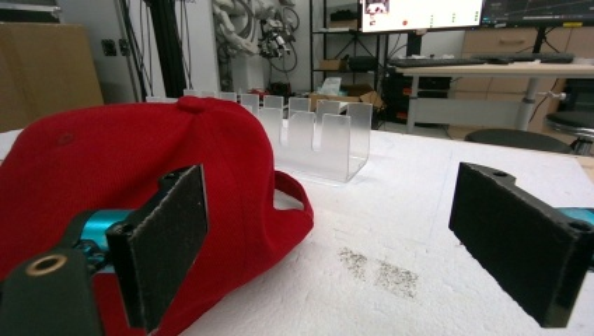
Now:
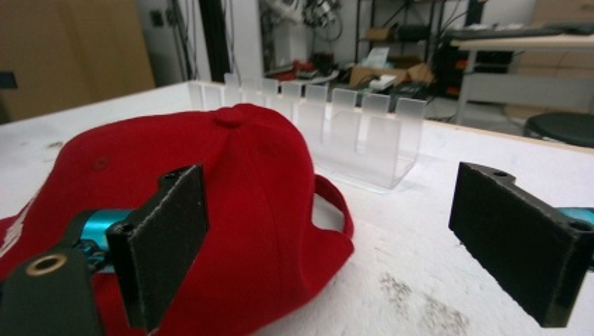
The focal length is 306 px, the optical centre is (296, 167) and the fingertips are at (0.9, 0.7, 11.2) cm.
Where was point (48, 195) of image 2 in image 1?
[9, 172]
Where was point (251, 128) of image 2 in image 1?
[214, 114]
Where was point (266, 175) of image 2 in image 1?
[229, 152]
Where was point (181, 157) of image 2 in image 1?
[146, 138]
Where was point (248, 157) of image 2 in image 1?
[211, 137]
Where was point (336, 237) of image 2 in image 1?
[297, 213]
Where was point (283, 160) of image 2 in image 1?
[244, 140]
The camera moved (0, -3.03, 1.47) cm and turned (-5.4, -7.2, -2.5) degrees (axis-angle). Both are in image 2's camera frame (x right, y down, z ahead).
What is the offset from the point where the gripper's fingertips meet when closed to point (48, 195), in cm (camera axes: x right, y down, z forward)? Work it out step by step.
Same point in image 1: (9, 172)
Lens distortion: small
Without the rotation = (9, 172) rotated by (5.4, 7.2, 2.5) degrees = (74, 133)
Disparity in y = 133 - 195 = -62 px
Pixels from centre = 133 - 167 = -34 px
Depth = (focal length * move down - pixels from centre * move ahead) / disparity = (306 * (-3.03) - (-34) * 1.47) / (-62) = (-927.18 - (-49.98)) / (-62) = -877.2 / (-62) = 14.1 cm
Right of the camera ~ -11.6 cm
Down from the camera ~ 1.3 cm
From the fingertips = (right, down, depth) - fingertips = (-11.6, 1.3, 14.1) - (0.9, 0.7, 11.2) = (-12.5, 0.6, 2.9) cm
Between the fingers? no
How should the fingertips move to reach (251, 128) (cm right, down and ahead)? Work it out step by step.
Same point in image 1: (214, 114)
Lens distortion: small
Without the rotation = (214, 114) rotated by (5.4, 7.2, 2.5) degrees = (256, 83)
Disparity in y = 83 - 128 = -45 px
Pixels from centre = 83 - 167 = -84 px
Depth = (focal length * move down - pixels from centre * move ahead) / disparity = (306 * (-3.03) - (-84) * 1.47) / (-45) = (-927.18 - (-123.48)) / (-45) = -803.7 / (-45) = 17.9 cm
Right of the camera = (x - centre x) * depth / focal length = (251 - 296) * 17.9 / 306 = -2.6 cm
Down from the camera = (y - centre y) * depth / focal length = (128 - 167) * 17.9 / 306 = -2.3 cm
From the fingertips = (right, down, depth) - fingertips = (-2.6, -2.3, 17.9) - (0.9, 0.7, 11.2) = (-3.5, -3.0, 6.7) cm
Between the fingers? no
